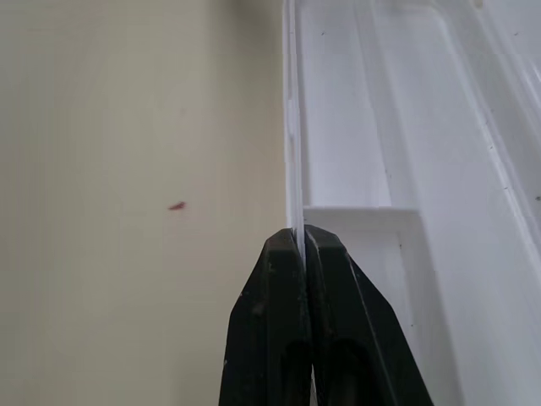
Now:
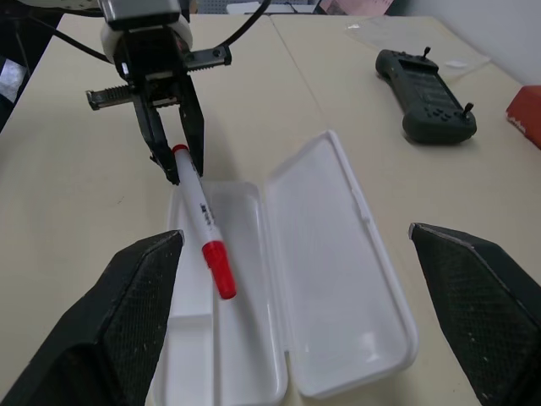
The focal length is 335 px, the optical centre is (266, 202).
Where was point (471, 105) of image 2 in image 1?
out of view
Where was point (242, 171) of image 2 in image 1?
out of view
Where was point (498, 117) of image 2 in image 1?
out of view
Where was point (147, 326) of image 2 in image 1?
on the gripper
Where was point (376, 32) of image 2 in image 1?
out of view
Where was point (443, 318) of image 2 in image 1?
on the gripper
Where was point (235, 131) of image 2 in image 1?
out of view
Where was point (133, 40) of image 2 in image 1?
out of view
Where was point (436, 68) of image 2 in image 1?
out of view
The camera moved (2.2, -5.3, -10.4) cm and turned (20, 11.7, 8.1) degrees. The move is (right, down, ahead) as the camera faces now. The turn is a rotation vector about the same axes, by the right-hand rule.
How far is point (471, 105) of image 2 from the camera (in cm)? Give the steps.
Match in image 1: out of view, so can't triangulate
Depth ≈ 41.0 cm
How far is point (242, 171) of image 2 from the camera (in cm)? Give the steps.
Match in image 1: out of view, so can't triangulate
Depth ≈ 35.9 cm
